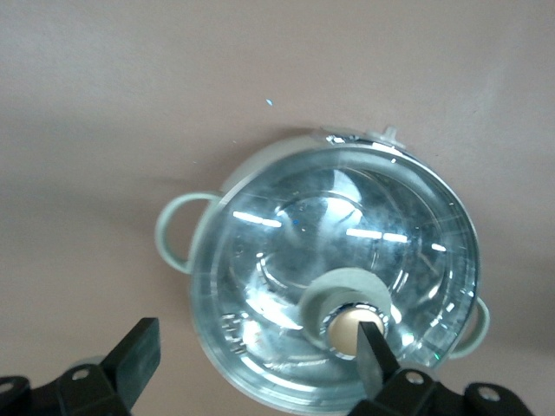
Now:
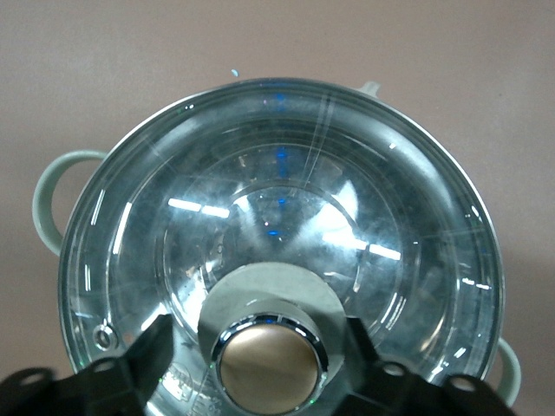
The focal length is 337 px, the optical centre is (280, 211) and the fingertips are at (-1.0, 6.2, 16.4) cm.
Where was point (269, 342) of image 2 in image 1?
[357, 318]
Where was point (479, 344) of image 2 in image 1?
[466, 299]
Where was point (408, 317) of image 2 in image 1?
[412, 282]
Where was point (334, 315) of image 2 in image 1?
[383, 295]
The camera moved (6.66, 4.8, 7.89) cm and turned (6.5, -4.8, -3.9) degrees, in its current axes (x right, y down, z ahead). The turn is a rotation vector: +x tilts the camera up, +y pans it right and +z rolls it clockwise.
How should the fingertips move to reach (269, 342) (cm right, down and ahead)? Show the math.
Same point in image 1: (357, 318)
Lens distortion: small
Corrected for the turn = (357, 318) rotated by (-6.5, 4.8, 3.9) degrees = (382, 371)
Parallax in x = 382 − 269 = 113 px
Pixels from centre = 382 − 280 = 102 px
Depth = (focal length × move right − pixels from centre × move ahead) / parallax = (337 × 6.66 − 102 × 7.89) / 113 = (2244.42 − 804.78) / 113 = 1439.64 / 113 = 12.7 cm
Right of the camera = (x − centre x) × depth / focal length = (269 − 280) × 12.7 / 337 = -0.4 cm
Down from the camera = (y − centre y) × depth / focal length = (342 − 211) × 12.7 / 337 = 4.9 cm
From the fingertips = (right, down, depth) − fingertips = (-0.4, 4.9, 12.7) − (-1.0, 6.2, 16.4) = (0.6, -1.3, -3.7) cm
Between the fingers? maybe
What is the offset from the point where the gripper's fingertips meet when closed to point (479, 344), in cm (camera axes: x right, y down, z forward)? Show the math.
Same point in image 1: (466, 299)
Lens distortion: small
Corrected for the turn = (466, 299) rotated by (-6.5, 4.8, 3.9) degrees = (505, 362)
Parallax in x = 505 − 479 = 26 px
Pixels from centre = 505 − 280 = 225 px
Depth = (focal length × move right − pixels from centre × move ahead) / parallax = (337 × 6.66 − 225 × 7.89) / 26 = (2244.42 − 1775.25) / 26 = 469.17 / 26 = 18.0 cm
Right of the camera ≈ 10.8 cm
Down from the camera ≈ 7.2 cm
From the fingertips = (right, down, depth) − fingertips = (10.8, 7.2, 18.0) − (-1.0, 6.2, 16.4) = (11.8, 1.0, 1.6) cm
Between the fingers? no
